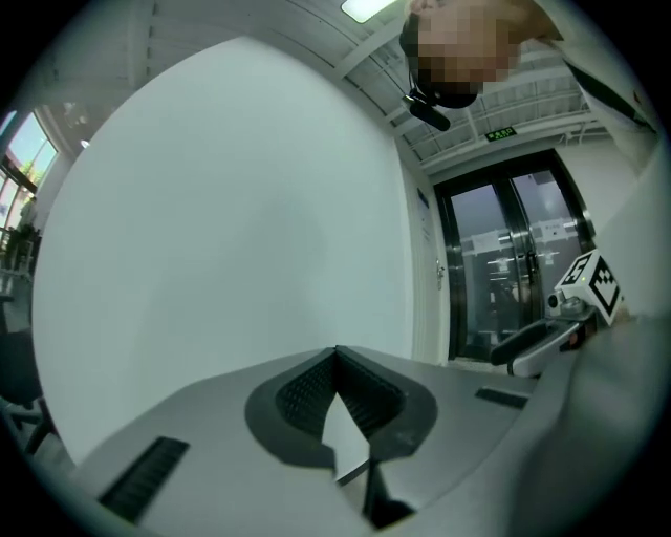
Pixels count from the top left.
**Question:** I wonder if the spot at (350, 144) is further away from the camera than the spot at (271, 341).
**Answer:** yes

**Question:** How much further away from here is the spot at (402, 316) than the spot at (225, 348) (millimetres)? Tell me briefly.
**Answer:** Roughly 508 mm.

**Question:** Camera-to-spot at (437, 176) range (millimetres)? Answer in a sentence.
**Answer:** It's 1866 mm away.

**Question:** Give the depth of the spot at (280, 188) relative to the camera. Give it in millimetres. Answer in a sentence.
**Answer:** That's 432 mm.

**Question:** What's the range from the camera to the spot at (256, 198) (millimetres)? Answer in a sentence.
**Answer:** That's 381 mm.

